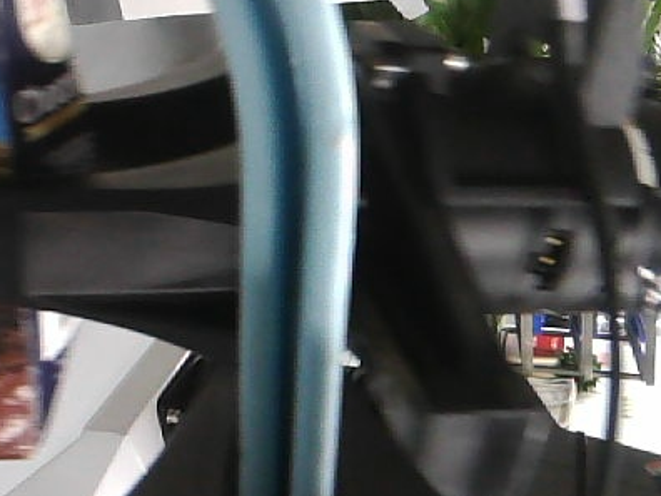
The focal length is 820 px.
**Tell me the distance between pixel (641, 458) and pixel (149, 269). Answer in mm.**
approximately 353 mm

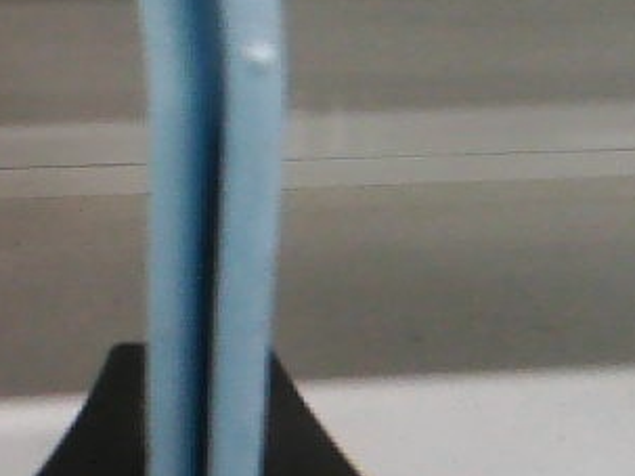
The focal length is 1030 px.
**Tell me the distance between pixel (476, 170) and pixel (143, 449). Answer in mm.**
approximately 590 mm

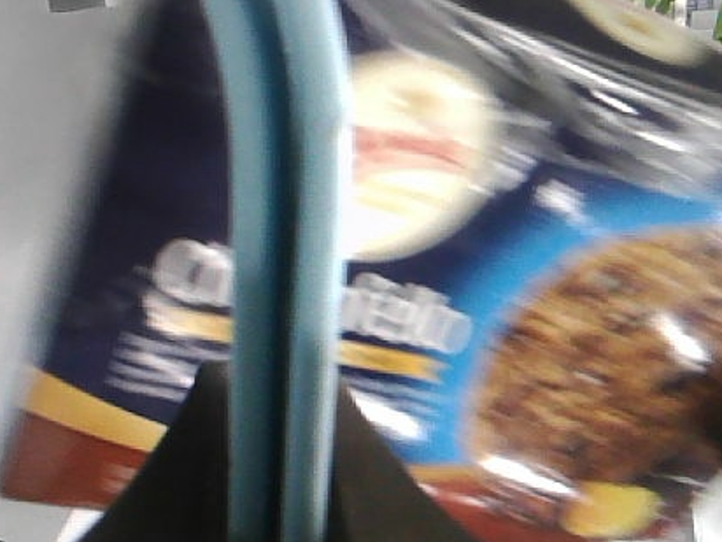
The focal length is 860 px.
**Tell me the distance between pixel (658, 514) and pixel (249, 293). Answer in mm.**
approximately 198 mm

